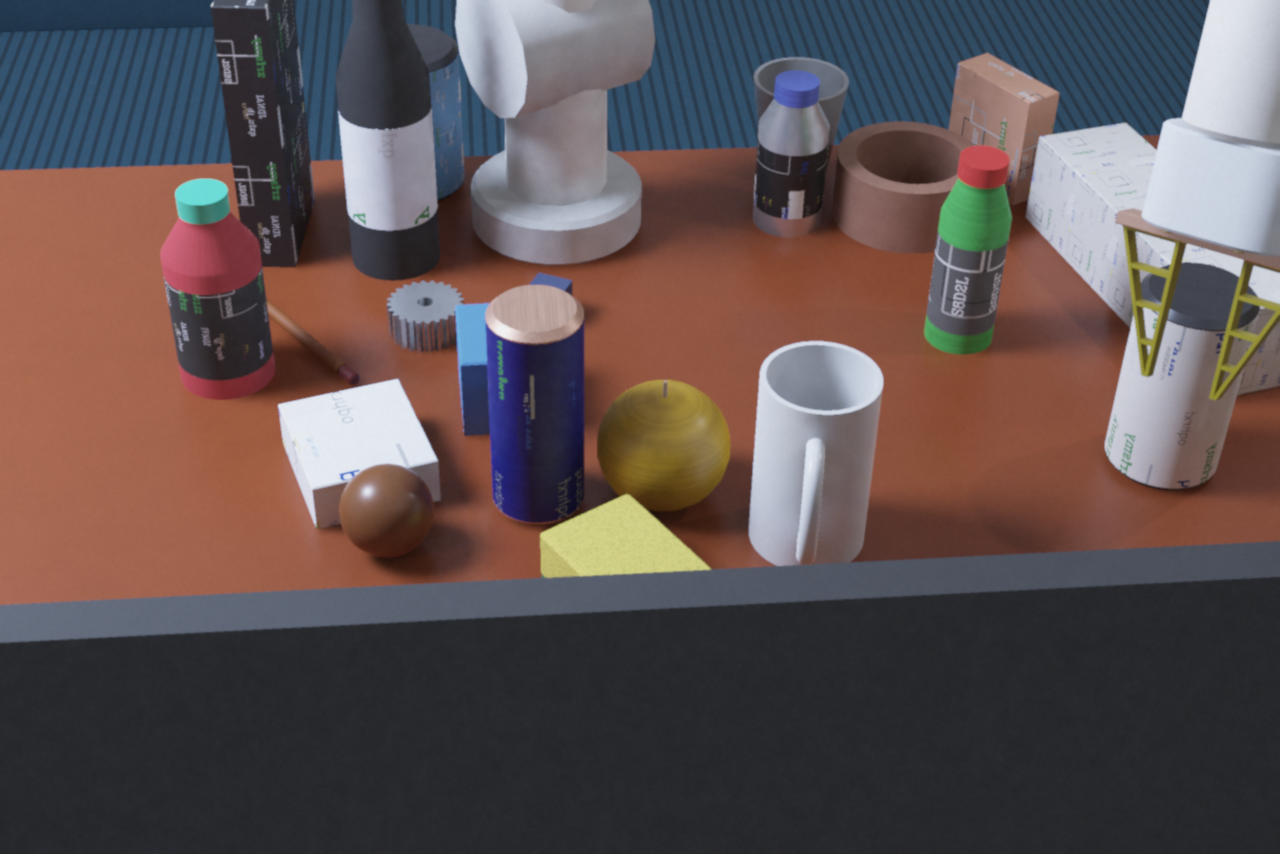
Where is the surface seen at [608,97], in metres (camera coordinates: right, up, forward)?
(-0.057, 0.599, 3.332)

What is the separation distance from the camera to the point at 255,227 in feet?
4.03

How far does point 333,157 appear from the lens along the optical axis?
314.4cm

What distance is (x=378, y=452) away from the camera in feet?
3.43

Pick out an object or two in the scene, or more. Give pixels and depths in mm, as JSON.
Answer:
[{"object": "box", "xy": [266, 122], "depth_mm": 1180}, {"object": "ball", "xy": [386, 510], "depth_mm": 986}]

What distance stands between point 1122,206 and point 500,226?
41.4 cm

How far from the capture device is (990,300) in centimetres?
116.2

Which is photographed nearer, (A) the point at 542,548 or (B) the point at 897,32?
(A) the point at 542,548

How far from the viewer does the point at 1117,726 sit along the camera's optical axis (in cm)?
74.3

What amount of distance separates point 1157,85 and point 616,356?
2.51m

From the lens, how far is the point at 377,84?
115.1 centimetres

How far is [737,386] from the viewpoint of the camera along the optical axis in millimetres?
1152

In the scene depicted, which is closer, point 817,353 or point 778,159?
point 817,353

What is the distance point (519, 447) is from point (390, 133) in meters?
0.27

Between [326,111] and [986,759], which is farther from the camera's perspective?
[326,111]

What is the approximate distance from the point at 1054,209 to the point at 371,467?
1.777ft

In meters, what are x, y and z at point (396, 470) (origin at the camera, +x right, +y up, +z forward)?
(-0.133, -0.024, 1.000)

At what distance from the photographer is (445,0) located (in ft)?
11.94
